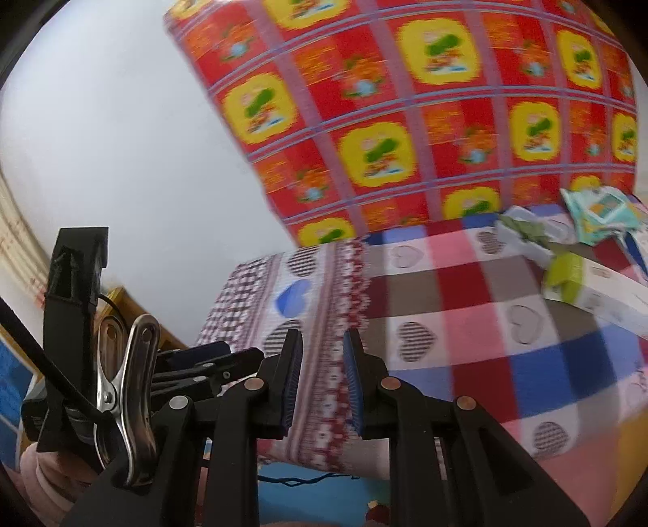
**Question:** How far is the spot at (299, 273) from the spot at (200, 437), in centimetres? Roughly is fine.
**Answer:** about 42 cm

**Question:** Is the spot at (418, 197) further away from the camera than the spot at (200, 437)? Reply YES or NO.
**Answer:** YES

**Question:** Tell me how far into the scene the spot at (495, 371) sits, measured from the camera. (in centimetres) Roughly is fine.
**Answer:** about 21 cm

**Question:** Camera distance of the spot at (255, 172), in centimetres? Roughly is fine.
**Answer:** about 41 cm

